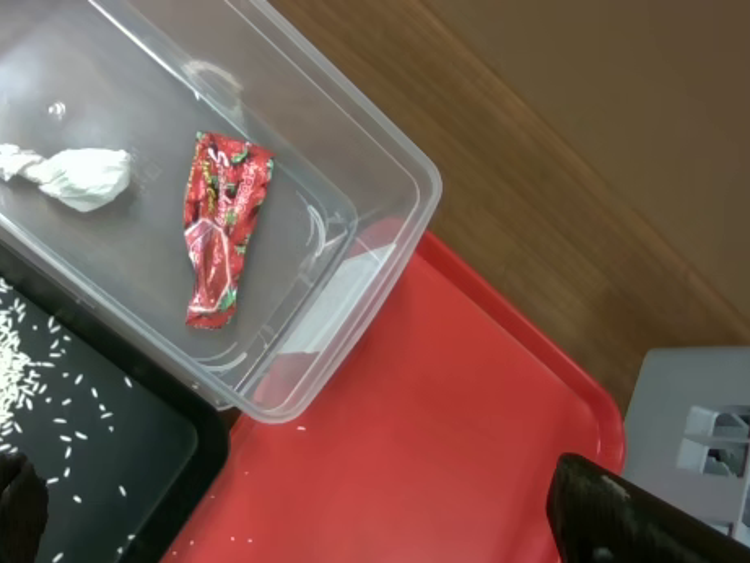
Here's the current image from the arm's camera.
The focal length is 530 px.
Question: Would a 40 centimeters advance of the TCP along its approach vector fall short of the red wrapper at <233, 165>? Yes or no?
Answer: no

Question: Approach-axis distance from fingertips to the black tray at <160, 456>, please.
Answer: 6.8 inches along the approach axis.

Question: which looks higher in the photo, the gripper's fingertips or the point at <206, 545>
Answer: The gripper's fingertips are higher in the photo.

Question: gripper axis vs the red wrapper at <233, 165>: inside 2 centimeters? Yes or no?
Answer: no

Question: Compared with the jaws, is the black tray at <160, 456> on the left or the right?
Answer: The black tray at <160, 456>? left.

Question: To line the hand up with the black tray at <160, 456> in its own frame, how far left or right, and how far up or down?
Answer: Shift 3.2 inches left and 6.2 inches down.

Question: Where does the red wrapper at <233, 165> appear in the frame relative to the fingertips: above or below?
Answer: The red wrapper at <233, 165> appears above the fingertips in the frame.

